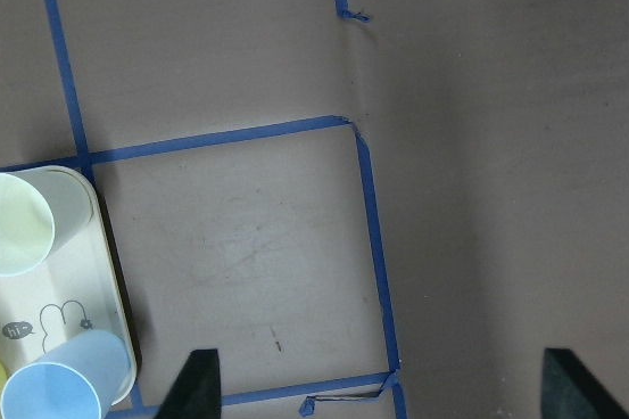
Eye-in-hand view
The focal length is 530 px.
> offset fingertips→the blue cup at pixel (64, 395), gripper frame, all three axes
Left 10.1 inches; down 6.7 inches; forward 10.8 inches
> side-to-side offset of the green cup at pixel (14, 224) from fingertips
Left 11.8 inches
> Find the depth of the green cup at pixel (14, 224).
~17.8 inches
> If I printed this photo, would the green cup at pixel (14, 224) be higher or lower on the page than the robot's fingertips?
Higher
